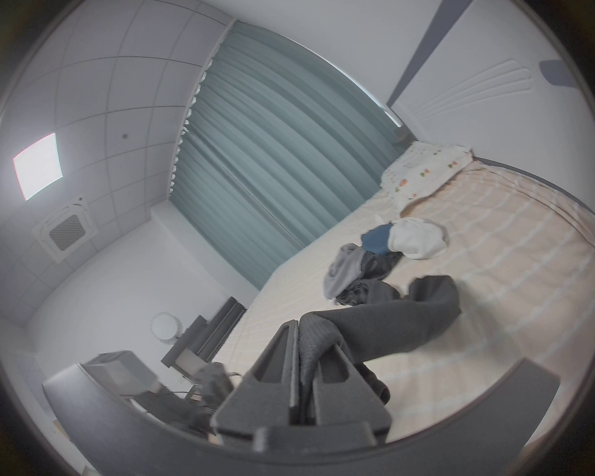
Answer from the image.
From the camera, how far is the surface at (374, 109)? Round it. 113 cm
From the camera, how far is the surface at (395, 113)? Round it. 85 cm
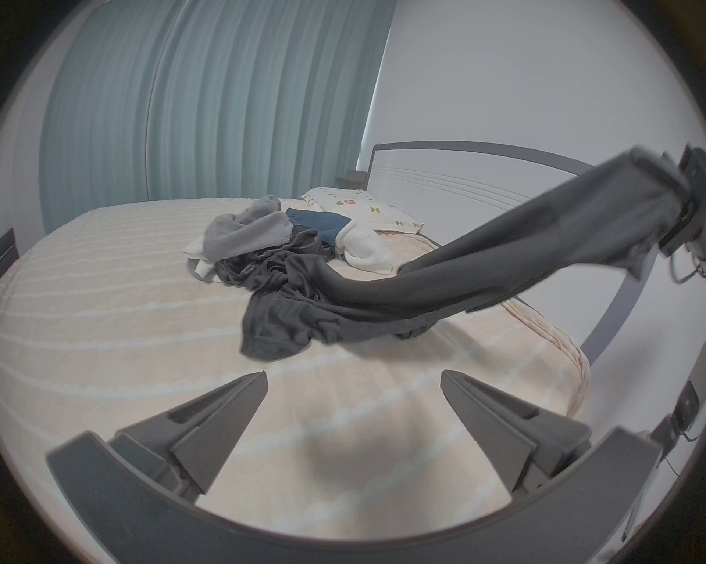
From the camera, how far is the surface at (181, 291)? Round it. 27 cm
From the camera, how far is the surface at (257, 235)? Round it. 32 cm
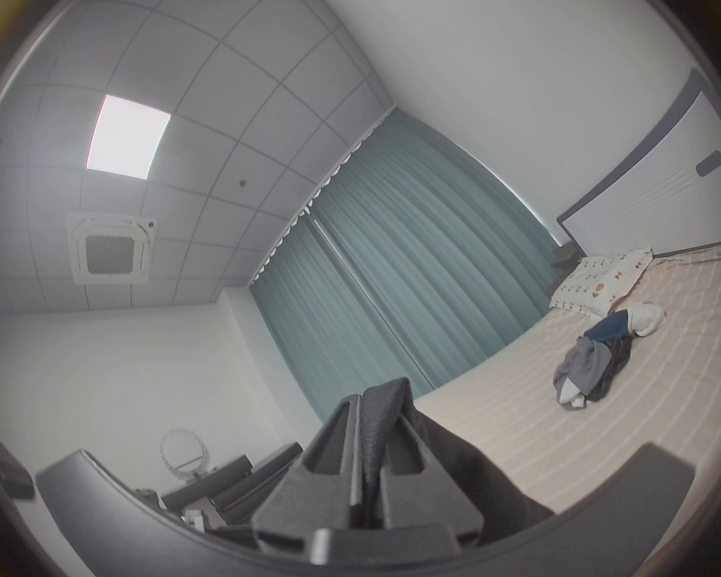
From the camera, how far is the surface at (300, 319)? Round it. 263 cm
From the camera, how far is the surface at (252, 425)? Round it. 215 cm
